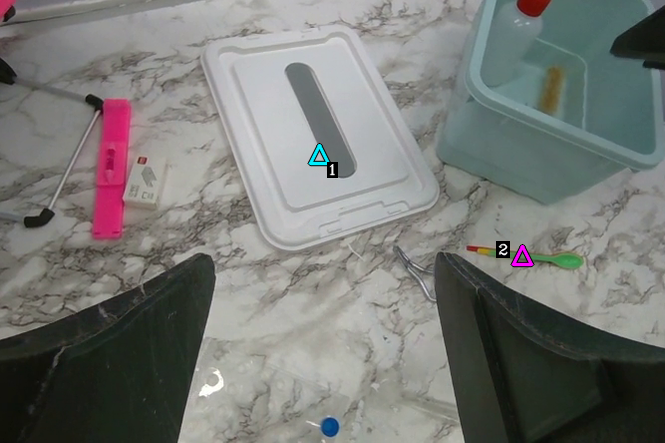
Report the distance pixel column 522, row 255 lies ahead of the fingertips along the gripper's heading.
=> Approx. 7.7 inches.
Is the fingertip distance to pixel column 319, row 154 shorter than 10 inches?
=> No.
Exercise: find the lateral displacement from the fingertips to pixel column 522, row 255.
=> That's 8.4 inches to the right.
